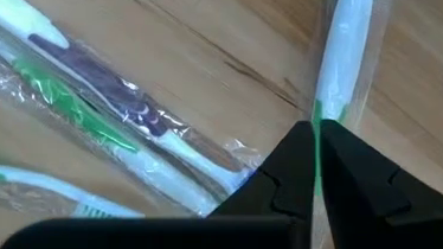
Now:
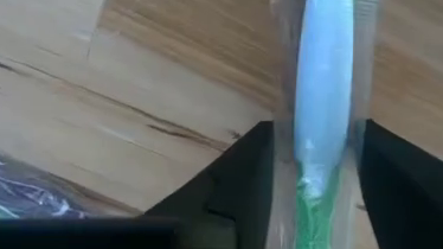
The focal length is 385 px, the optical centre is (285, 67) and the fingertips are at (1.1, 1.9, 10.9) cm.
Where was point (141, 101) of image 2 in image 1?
[225, 42]
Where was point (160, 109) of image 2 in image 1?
[237, 51]
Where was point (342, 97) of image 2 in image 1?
[356, 58]
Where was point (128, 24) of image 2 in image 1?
out of view
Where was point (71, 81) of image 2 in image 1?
[177, 17]
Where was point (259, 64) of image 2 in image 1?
[313, 28]
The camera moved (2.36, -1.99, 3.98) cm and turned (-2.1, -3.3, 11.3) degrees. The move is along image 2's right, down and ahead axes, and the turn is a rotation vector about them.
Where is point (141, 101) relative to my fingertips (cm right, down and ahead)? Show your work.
Same point in image 1: (225, 42)
Lens distortion: small
Corrected for the turn = (225, 42) rotated by (2.1, 3.3, -11.3) degrees = (242, 38)
Parallax in x = 242 − 141 = 101 px
Pixels from centre = 242 − 285 = -43 px
Depth = (focal length × move right − pixels from centre × move ahead) / parallax = (385 × 2.36 − (-43) × 3.98) / 101 = (908.6 − (-171.14)) / 101 = 1079.74 / 101 = 10.7 cm
Right of the camera = (x − centre x) × depth / focal length = (141 − 285) × 10.7 / 385 = -4.0 cm
Down from the camera = (y − centre y) × depth / focal length = (101 − 67) × 10.7 / 385 = 0.9 cm
Offset = (right, down, depth) − fingertips = (-4.0, 0.9, 10.7) − (1.1, 1.9, 10.9) = (-5.1, -1.0, -0.2) cm
Between the fingers? no
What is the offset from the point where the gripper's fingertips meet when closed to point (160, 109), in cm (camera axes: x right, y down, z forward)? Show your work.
Same point in image 1: (237, 51)
Lens distortion: small
Corrected for the turn = (237, 51) rotated by (2.1, 3.3, -11.3) degrees = (256, 45)
Parallax in x = 256 − 160 = 96 px
Pixels from centre = 256 − 285 = -29 px
Depth = (focal length × move right − pixels from centre × move ahead) / parallax = (385 × 2.36 − (-29) × 3.98) / 96 = (908.6 − (-115.42)) / 96 = 1024.02 / 96 = 10.7 cm
Right of the camera = (x − centre x) × depth / focal length = (160 − 285) × 10.7 / 385 = -3.5 cm
Down from the camera = (y − centre y) × depth / focal length = (109 − 67) × 10.7 / 385 = 1.2 cm
Offset = (right, down, depth) − fingertips = (-3.5, 1.2, 10.7) − (1.1, 1.9, 10.9) = (-4.6, -0.7, -0.2) cm
Between the fingers? maybe
